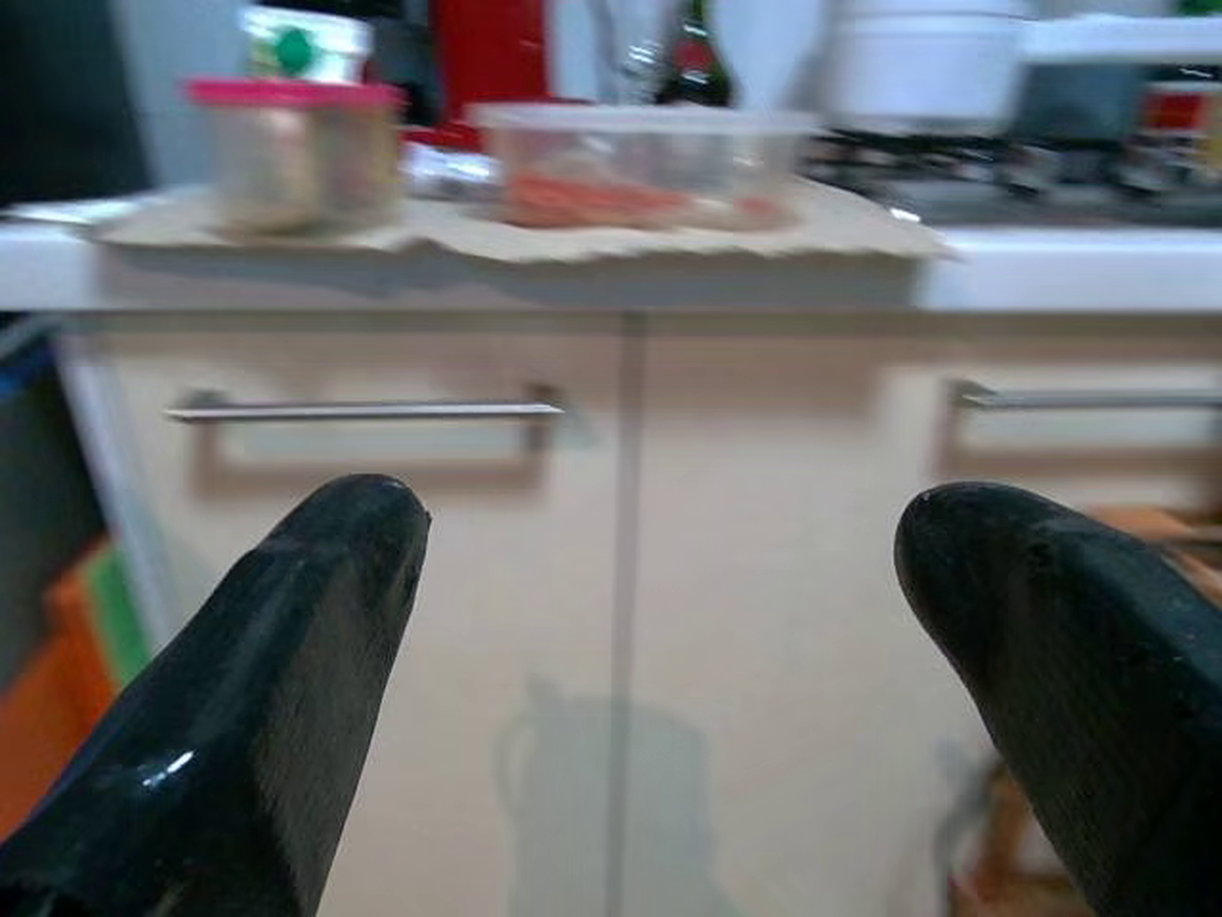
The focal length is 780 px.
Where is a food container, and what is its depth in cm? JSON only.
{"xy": [308, 151], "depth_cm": 34.3}
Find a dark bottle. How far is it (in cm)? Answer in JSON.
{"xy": [694, 75], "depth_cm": 78.9}
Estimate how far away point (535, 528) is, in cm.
47.3
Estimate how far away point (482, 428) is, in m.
0.437
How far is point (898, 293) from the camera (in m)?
0.408
